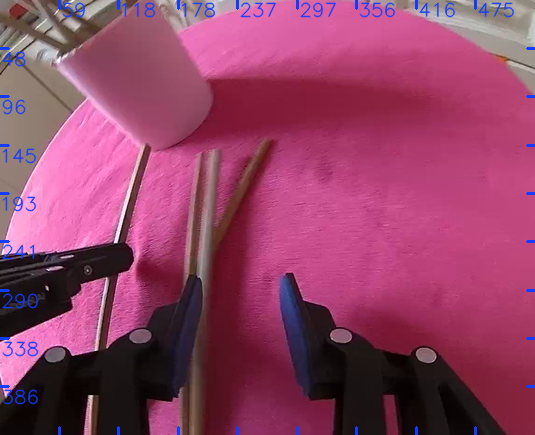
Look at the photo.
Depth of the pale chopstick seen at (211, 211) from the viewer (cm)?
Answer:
17.3
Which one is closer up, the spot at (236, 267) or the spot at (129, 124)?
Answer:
spot at (236, 267)
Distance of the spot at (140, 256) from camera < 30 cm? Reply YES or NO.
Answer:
YES.
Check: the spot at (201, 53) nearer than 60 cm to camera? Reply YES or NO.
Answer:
YES.
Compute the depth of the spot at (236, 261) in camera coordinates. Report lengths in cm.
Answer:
15.8
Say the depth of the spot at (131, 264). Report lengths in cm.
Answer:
16.5
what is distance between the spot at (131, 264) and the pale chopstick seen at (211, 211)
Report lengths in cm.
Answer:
6.1
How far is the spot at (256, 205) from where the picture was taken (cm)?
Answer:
16.9
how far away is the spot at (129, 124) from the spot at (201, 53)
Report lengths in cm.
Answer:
12.8
